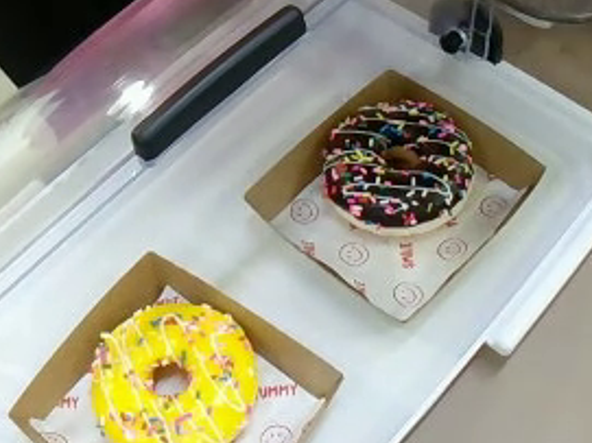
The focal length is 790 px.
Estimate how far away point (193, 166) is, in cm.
53.0
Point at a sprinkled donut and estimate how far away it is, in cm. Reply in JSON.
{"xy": [396, 171], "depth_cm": 47.3}
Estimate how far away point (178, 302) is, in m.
0.46
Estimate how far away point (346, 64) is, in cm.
56.5
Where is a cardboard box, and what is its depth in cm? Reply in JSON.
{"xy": [154, 271], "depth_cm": 46.2}
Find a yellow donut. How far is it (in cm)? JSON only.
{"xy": [193, 341], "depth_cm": 42.9}
